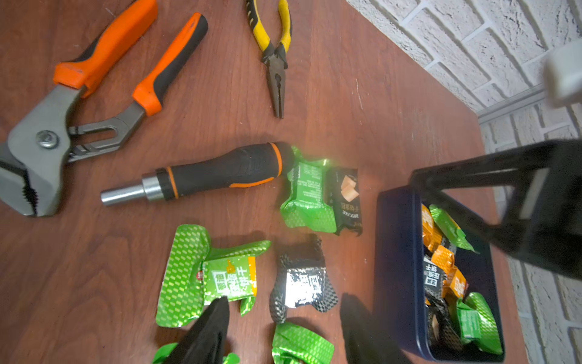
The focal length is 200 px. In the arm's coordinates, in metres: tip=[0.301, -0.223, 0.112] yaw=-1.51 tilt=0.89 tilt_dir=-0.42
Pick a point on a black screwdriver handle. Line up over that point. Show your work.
Black screwdriver handle: pixel (255, 163)
Where the gripper would land: (237, 282)
Offset right in the image: about 0.005 m
Offset up in the image: about 0.090 m
Image right, in the arm's axes = (cos(yaw), sin(yaw)) = (cos(-1.51), sin(-1.51)) = (0.061, -0.998)
Image up, in the arm's axes = (-sin(yaw), cos(yaw)) = (0.998, 0.061)
Move = offset right * image right + offset up * image up = 0.005 * (0.061, -0.998) + 0.090 * (0.998, 0.061) = (0.090, 0.000) m
New position = tip + move = (0.301, -0.223) + (0.090, 0.000) = (0.391, -0.223) m
Length of the move = sqrt(0.090^2 + 0.000^2) = 0.090 m
Lined up to begin with (within 0.02 m)? 0.090 >= 0.02, so no
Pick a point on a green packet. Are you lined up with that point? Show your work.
Green packet: pixel (306, 210)
Where the gripper would land: (237, 282)
Offset right in the image: about 0.068 m
Offset up in the image: about 0.060 m
Image right, in the arm's axes = (cos(yaw), sin(yaw)) = (cos(-1.51), sin(-1.51)) = (0.061, -0.998)
Image up, in the arm's axes = (-sin(yaw), cos(yaw)) = (0.998, 0.061)
Move = offset right * image right + offset up * image up = 0.068 * (0.061, -0.998) + 0.060 * (0.998, 0.061) = (0.064, -0.064) m
New position = tip + move = (0.301, -0.223) + (0.064, -0.064) = (0.365, -0.287) m
Length of the move = sqrt(0.064^2 + (-0.064)^2) = 0.091 m
Lined up (within 0.02 m)? 0.091 >= 0.02, so no
